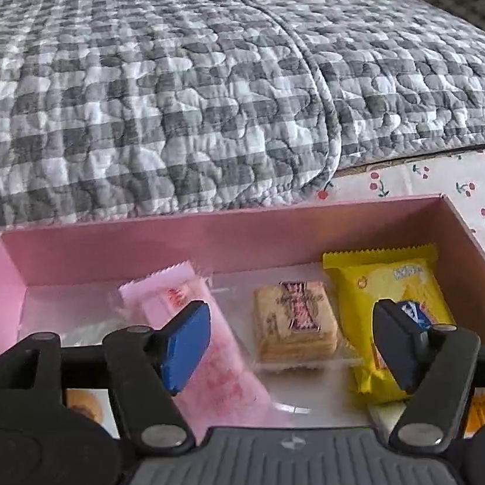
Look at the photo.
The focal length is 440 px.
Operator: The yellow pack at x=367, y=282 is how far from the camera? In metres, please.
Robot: 0.213 m.
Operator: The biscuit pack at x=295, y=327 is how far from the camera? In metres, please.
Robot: 0.183 m.
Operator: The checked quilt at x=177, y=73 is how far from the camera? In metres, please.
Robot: 0.264 m.
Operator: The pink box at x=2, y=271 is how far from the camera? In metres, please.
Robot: 0.183 m.
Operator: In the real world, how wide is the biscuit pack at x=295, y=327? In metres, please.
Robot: 0.036 m.
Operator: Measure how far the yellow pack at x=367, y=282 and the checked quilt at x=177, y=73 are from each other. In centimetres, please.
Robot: 17.3 cm.
